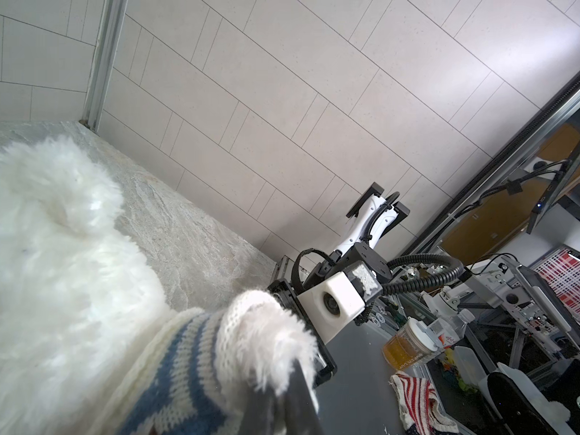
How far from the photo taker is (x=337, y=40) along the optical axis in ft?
2.03

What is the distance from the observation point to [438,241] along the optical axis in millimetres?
695

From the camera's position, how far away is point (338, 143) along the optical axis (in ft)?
2.27

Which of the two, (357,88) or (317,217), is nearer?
(357,88)

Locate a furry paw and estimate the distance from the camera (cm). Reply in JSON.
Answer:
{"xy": [274, 339], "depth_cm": 8.5}

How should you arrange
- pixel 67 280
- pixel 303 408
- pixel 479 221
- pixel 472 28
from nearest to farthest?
pixel 303 408
pixel 67 280
pixel 472 28
pixel 479 221

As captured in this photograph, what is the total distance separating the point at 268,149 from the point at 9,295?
0.67 m

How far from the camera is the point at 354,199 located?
28.88 inches

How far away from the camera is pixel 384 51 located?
61.5 cm

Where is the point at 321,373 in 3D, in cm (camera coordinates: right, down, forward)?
(3.0, 14.1, 22.6)

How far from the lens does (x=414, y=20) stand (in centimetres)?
59.1

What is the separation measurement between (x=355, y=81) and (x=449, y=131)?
26.8cm

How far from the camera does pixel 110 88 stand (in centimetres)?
71.5

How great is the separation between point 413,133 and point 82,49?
884 mm

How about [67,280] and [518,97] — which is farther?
[518,97]

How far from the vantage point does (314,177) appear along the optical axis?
72.7 centimetres

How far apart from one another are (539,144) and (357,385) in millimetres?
656

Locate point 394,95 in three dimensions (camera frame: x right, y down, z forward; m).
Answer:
(0.260, -0.283, 0.640)
